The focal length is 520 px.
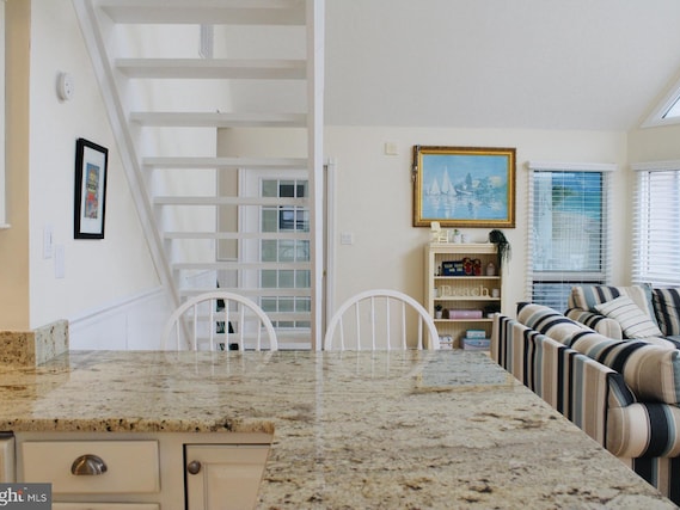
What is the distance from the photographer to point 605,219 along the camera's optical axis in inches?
209

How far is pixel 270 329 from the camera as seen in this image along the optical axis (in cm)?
196

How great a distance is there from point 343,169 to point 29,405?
4089mm

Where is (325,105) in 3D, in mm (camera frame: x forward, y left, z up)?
(4926, 134, 1416)

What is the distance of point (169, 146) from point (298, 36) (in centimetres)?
197

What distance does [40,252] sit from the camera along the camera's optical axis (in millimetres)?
1696

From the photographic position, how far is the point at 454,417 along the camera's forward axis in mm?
1165

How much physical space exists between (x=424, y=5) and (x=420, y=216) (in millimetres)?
1900

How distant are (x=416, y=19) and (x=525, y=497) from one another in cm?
411

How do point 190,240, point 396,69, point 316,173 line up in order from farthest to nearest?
point 396,69 → point 190,240 → point 316,173

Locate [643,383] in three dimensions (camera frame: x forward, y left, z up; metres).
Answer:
(1.92, -1.14, -0.48)

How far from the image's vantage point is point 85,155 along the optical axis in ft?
6.37

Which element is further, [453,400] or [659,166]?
[659,166]

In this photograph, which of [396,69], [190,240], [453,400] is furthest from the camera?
[396,69]

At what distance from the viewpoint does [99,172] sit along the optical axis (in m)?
2.07

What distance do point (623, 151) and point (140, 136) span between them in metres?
4.82

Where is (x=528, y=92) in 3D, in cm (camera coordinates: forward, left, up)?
(482, -177, 152)

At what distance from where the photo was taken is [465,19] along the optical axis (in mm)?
4193

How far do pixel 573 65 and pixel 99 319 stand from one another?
4.38 m

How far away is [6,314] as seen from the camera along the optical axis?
1.64m

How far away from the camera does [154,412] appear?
1.21 m

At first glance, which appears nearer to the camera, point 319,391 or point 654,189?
point 319,391

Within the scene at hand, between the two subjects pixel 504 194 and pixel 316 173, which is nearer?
pixel 316 173
